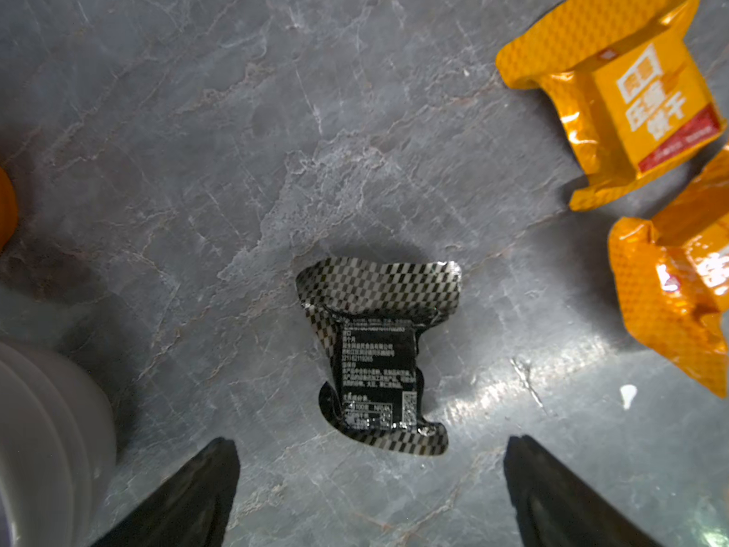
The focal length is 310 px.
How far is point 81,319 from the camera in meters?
0.16

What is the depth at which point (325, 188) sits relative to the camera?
144 millimetres

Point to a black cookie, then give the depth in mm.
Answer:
[378,361], 128 mm

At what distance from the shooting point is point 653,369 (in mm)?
132

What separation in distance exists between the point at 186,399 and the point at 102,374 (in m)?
0.05

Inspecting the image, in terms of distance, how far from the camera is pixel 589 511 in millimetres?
61

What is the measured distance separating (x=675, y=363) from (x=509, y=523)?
0.10 m

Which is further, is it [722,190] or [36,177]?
[36,177]

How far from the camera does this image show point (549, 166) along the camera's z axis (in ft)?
0.43

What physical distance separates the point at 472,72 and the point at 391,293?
0.318 feet

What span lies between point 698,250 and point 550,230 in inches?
1.89

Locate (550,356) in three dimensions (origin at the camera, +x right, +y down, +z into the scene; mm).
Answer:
(85, 35, 137)

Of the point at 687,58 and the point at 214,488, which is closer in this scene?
the point at 214,488

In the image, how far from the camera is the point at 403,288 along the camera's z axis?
12.4cm

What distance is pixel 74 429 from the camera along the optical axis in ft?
0.41

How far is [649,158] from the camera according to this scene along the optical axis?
0.11 m

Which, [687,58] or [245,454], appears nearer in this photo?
[687,58]

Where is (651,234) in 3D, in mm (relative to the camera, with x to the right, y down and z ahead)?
(110, -14, 114)
